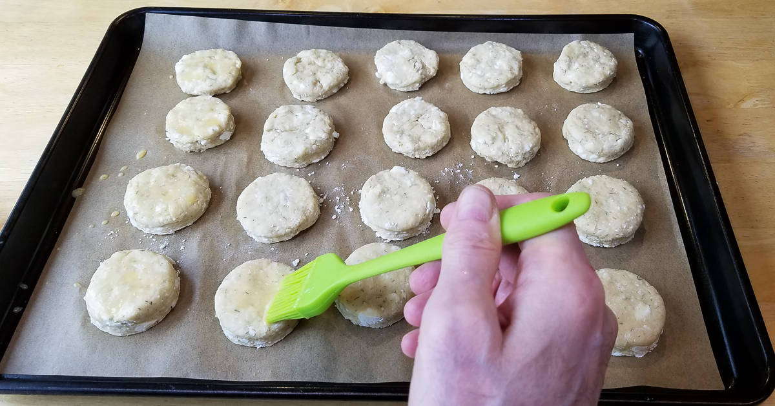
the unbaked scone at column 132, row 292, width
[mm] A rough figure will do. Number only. 68
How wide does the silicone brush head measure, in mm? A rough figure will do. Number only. 31
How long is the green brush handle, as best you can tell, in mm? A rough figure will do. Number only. 118
